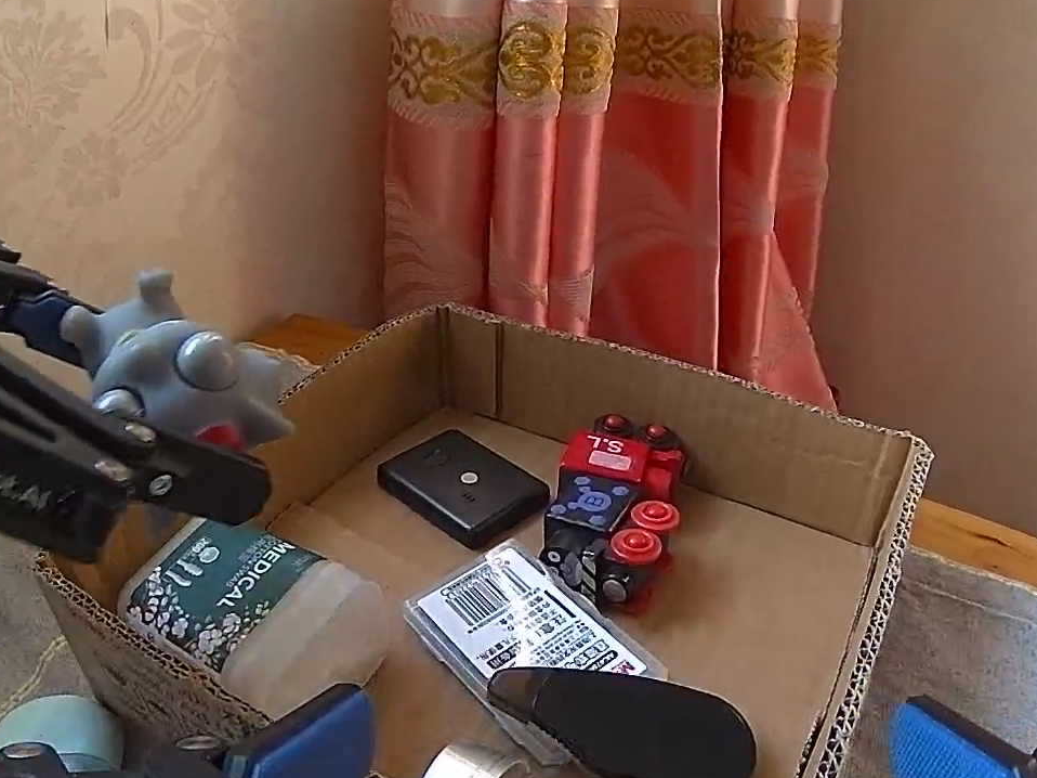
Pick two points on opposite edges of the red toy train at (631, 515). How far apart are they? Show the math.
Real span ≈ 5.2 cm
Edges: (556, 494), (675, 528)
Apparent span = √((675 - 556)² + (528 - 494)²) = 124 px
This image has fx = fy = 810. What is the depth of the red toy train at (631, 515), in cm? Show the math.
Depth = focal length × real span / apparent span = 810 × 5.2 / 124 = 34.0 cm
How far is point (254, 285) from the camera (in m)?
0.509
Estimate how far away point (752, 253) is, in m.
0.746
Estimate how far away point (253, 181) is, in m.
0.470
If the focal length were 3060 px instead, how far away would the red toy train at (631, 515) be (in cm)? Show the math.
Depth = focal length × real span / apparent span = 3060 × 5.2 / 124 = 128.3 cm
